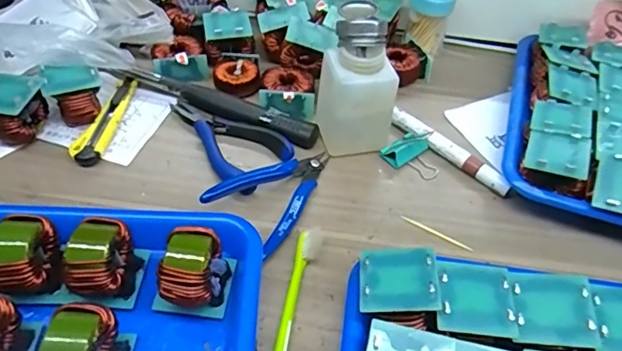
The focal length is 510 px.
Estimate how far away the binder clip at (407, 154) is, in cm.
44.1
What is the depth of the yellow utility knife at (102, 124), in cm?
44.9
